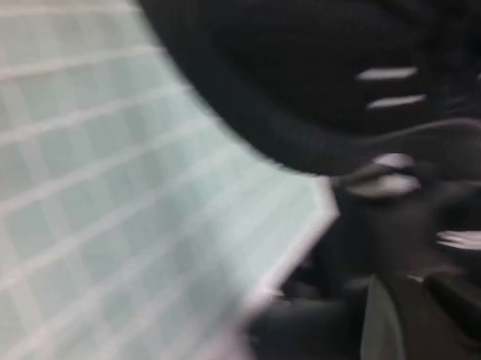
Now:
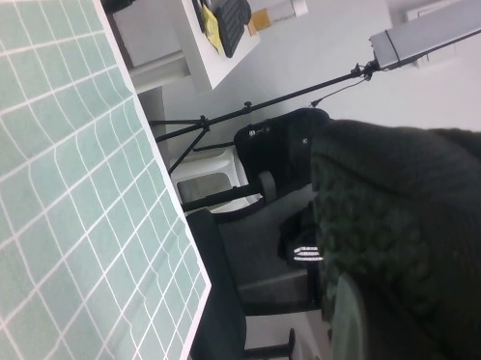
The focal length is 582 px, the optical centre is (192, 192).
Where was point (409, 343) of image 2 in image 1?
on the gripper
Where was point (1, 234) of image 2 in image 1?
[143, 90]
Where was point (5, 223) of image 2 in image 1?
[146, 84]
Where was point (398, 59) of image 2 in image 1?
out of view
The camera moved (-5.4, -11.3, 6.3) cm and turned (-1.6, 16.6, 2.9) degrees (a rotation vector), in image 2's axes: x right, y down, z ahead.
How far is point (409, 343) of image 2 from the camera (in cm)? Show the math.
In image 1: it moves with the camera, so can't triangulate
Depth ≈ 8.0 cm
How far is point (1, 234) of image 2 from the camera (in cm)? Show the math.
In image 1: (143, 90)
Lens distortion: small
Without the rotation = (143, 90) rotated by (1.6, -16.6, -2.9) degrees = (-43, 72)
Shift in y = 72 - 234 = -162 px
Pixels from centre = 72 - 192 = -120 px
Depth = (focal length × move down - pixels from centre × move ahead) / shift = (582 × (-11.3) - (-120) × 6.3) / (-162) = (-6576.6 - (-756)) / (-162) = -5820.6 / (-162) = 35.9 cm
